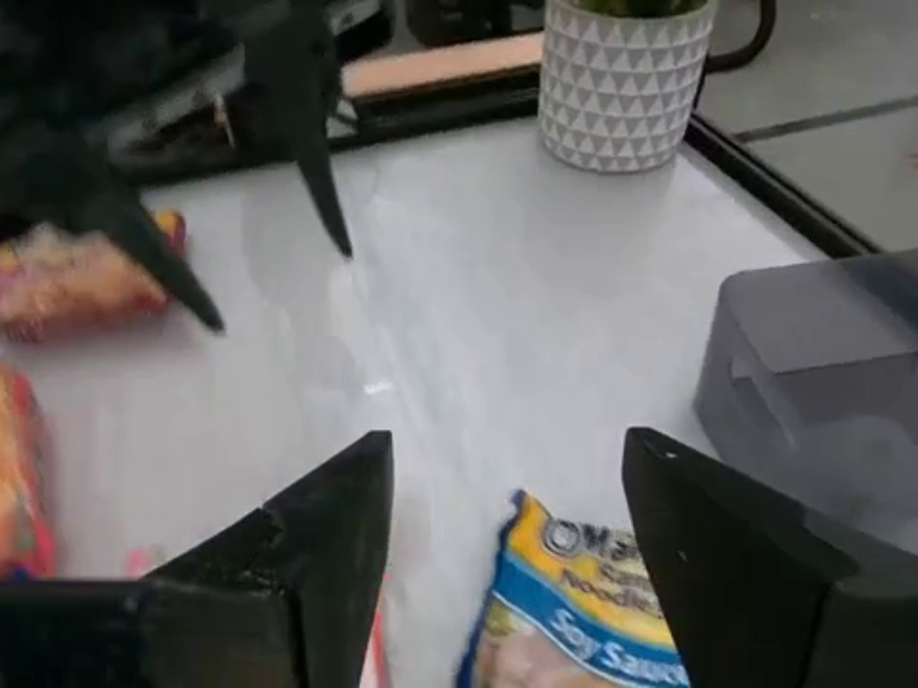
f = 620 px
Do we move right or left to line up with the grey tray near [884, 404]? Right
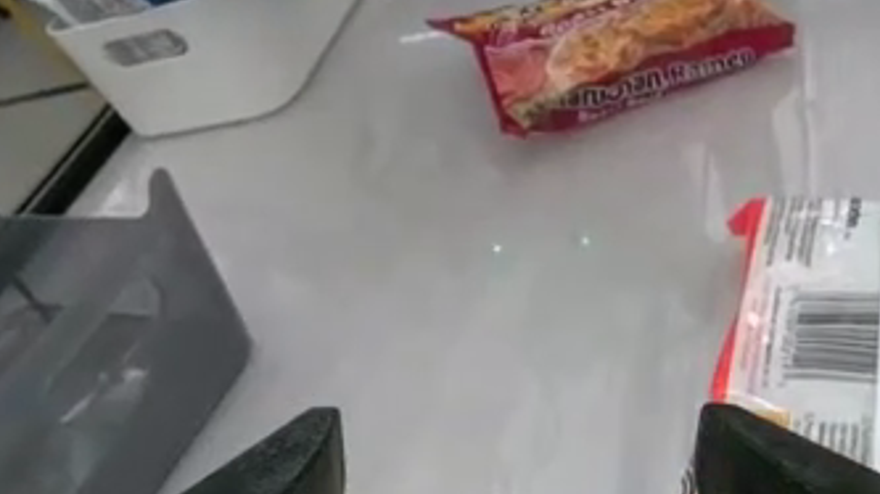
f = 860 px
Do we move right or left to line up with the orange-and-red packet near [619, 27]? Right
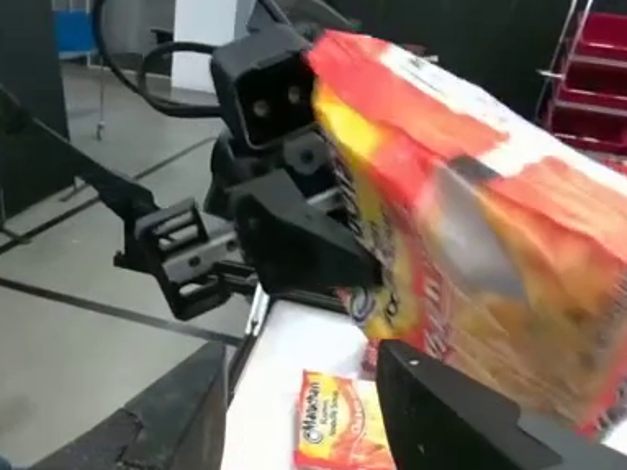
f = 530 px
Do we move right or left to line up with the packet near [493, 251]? Right
